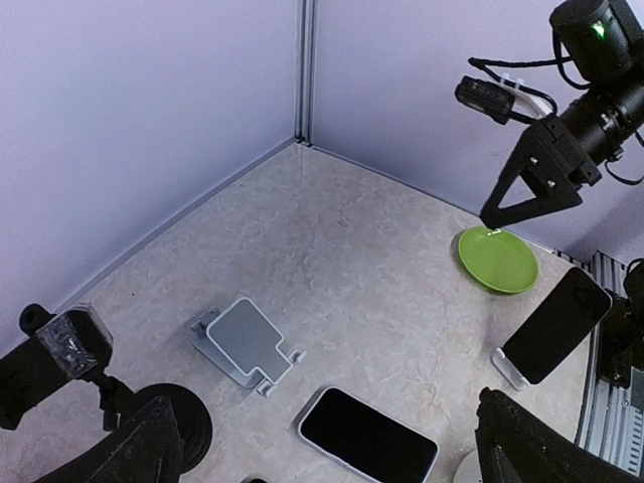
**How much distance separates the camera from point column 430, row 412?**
14.8 inches

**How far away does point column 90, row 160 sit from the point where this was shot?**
16.6 inches

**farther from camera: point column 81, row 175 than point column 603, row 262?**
no

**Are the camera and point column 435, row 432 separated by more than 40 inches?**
no

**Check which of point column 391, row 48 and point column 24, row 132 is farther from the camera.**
point column 391, row 48

